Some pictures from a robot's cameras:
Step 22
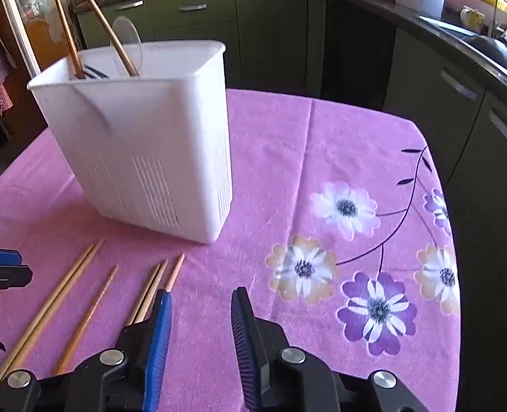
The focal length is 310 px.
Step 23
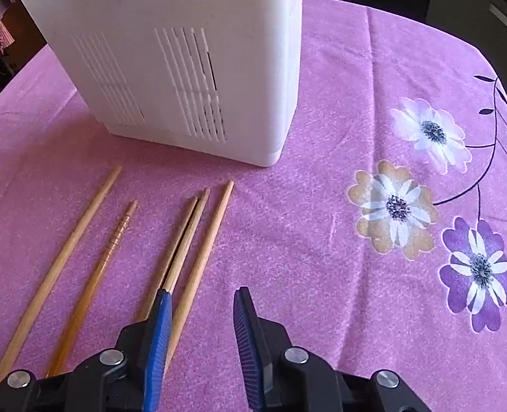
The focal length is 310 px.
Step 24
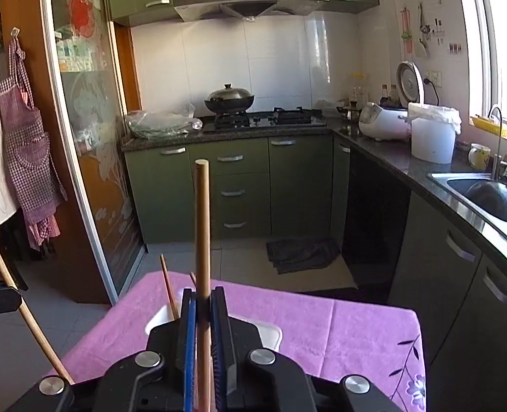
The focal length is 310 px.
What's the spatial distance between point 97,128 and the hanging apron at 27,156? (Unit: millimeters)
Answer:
~451 millimeters
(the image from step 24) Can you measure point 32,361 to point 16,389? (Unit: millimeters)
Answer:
~194 millimeters
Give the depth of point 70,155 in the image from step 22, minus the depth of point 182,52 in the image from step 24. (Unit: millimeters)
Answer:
-1784 millimeters
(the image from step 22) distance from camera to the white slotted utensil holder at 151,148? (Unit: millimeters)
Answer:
~189 millimeters
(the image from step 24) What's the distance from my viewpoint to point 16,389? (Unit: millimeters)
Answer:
~923 millimeters
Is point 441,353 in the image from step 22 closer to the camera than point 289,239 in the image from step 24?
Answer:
Yes
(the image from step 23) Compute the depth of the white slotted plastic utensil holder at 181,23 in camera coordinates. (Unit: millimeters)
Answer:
~107 millimeters
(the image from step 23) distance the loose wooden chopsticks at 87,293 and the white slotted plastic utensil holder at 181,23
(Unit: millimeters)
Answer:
~149 millimeters
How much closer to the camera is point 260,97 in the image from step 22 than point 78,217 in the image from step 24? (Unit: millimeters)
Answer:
848 millimeters
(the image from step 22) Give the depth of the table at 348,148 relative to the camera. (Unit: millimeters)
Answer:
~363 millimeters
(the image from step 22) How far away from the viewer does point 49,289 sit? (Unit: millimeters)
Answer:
~228 millimeters
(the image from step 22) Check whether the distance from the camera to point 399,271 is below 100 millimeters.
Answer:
No
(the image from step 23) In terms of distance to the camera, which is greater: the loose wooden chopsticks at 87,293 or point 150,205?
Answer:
Point 150,205
